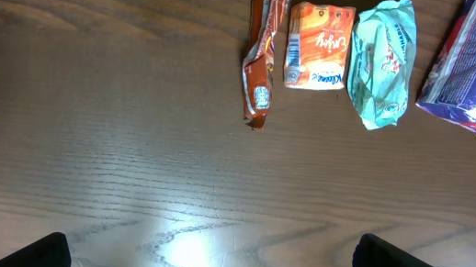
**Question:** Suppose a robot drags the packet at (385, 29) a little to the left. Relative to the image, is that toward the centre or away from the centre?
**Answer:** toward the centre

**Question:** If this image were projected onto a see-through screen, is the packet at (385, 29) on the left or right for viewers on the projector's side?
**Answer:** right

